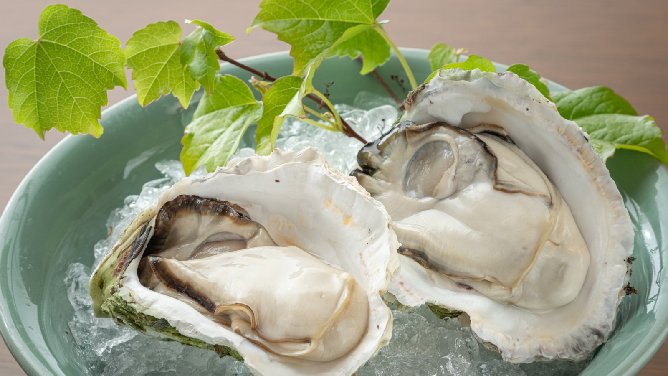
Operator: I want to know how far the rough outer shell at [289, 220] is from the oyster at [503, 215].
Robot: 0.07 meters
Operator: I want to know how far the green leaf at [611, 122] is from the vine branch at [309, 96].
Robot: 0.13 meters
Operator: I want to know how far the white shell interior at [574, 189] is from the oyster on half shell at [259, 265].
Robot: 0.11 meters
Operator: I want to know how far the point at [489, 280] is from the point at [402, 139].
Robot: 0.06 meters
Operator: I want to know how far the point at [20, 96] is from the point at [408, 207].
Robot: 0.15 meters
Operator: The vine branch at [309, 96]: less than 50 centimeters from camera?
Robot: yes
